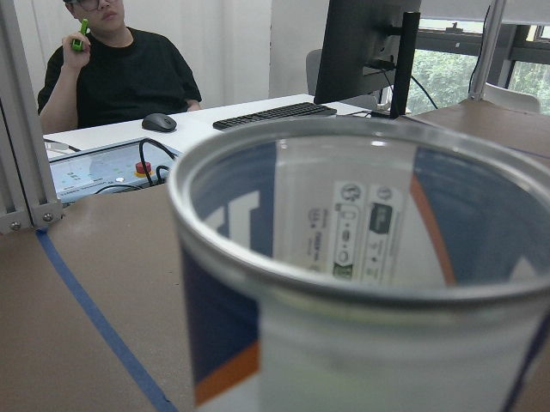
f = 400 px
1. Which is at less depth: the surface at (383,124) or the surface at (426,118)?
The surface at (383,124).
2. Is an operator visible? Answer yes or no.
Yes.
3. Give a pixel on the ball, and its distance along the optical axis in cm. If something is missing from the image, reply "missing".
missing
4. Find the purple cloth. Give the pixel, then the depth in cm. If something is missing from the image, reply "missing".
missing
